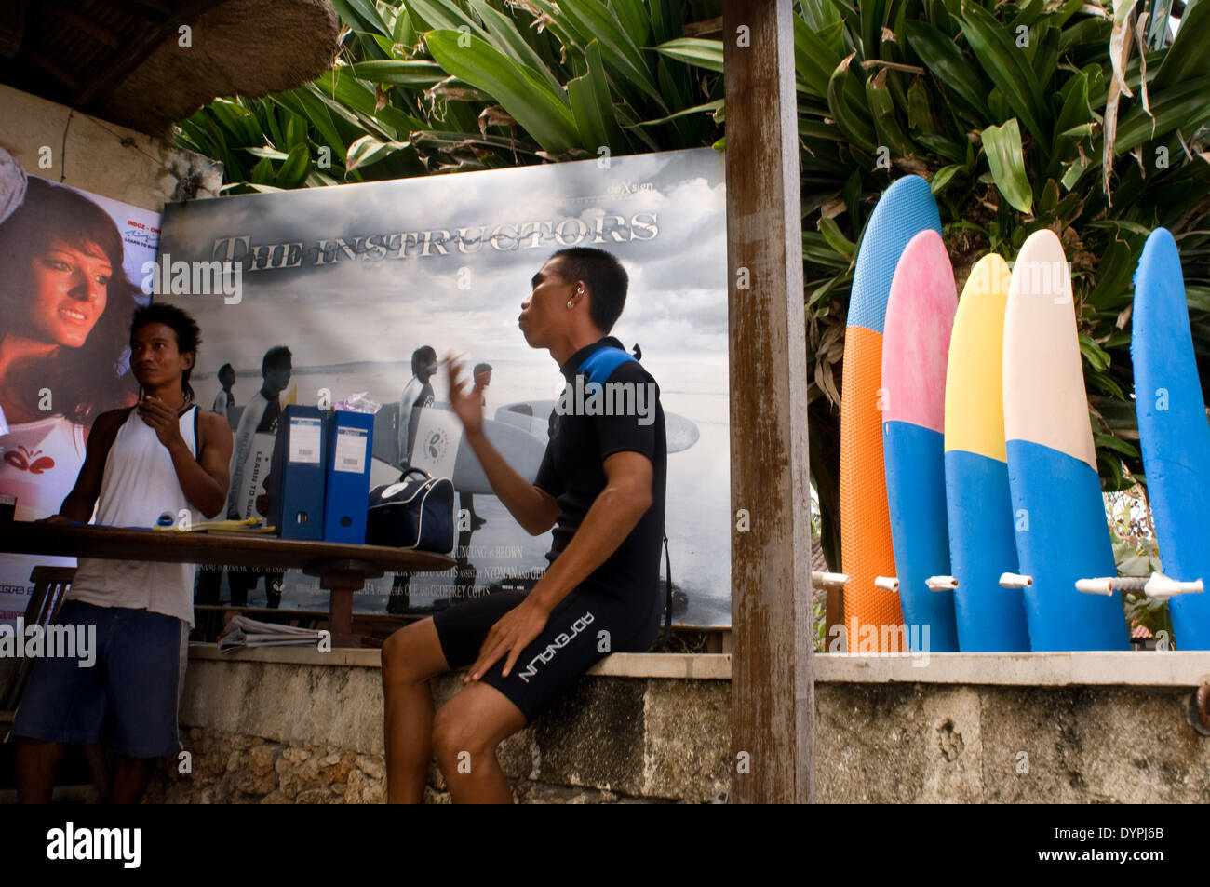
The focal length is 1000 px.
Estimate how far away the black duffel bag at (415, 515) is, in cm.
343.0
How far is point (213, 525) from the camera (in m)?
3.126
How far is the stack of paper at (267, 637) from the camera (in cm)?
319.1
